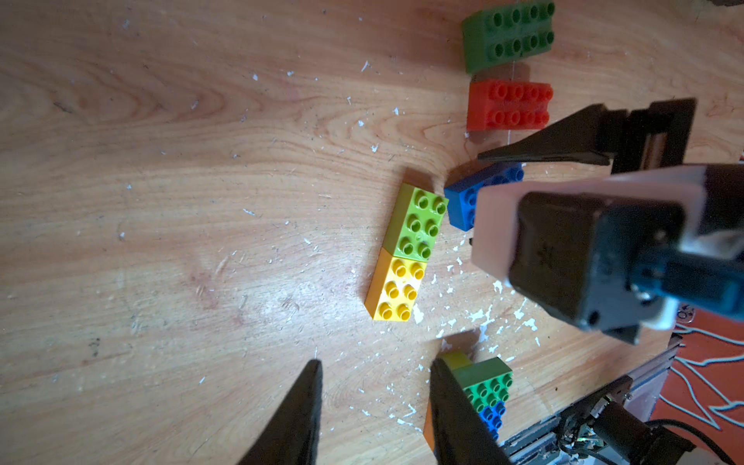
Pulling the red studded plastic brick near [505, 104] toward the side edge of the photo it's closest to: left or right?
right
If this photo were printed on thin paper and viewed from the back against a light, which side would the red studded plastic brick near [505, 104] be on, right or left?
left
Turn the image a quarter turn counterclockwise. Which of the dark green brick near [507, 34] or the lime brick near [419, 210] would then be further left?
the dark green brick
